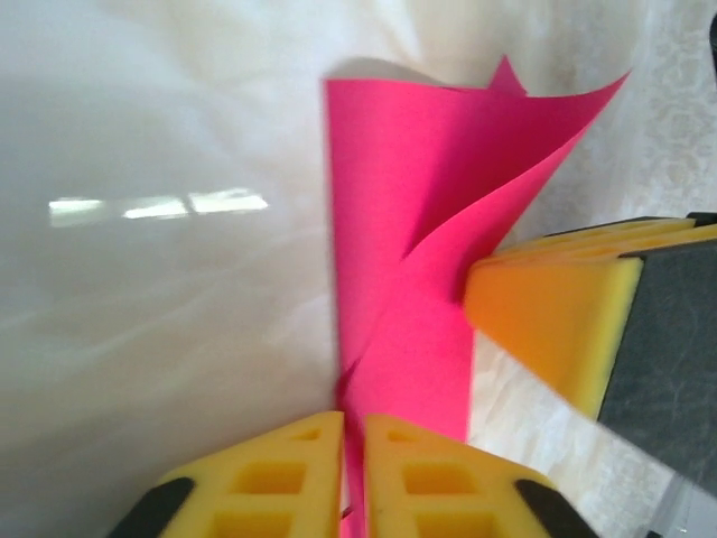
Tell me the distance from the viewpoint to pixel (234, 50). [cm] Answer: 6.7 cm
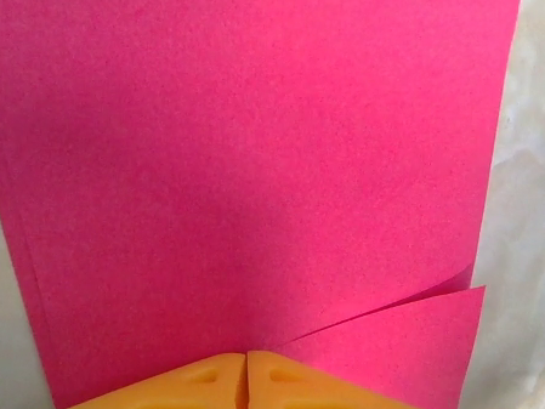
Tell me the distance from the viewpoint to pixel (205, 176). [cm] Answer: 7.7 cm
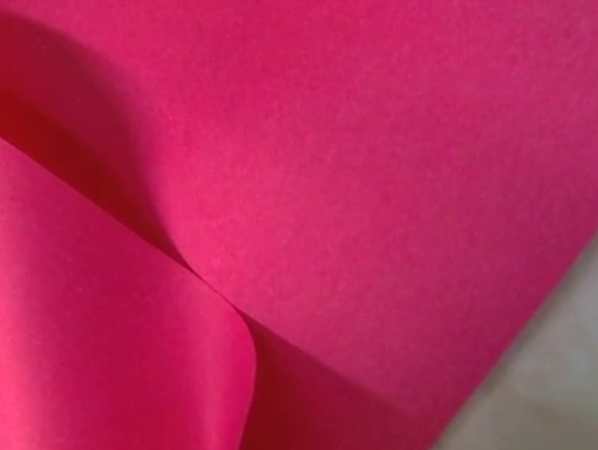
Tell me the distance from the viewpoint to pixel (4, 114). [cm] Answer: 10.2 cm
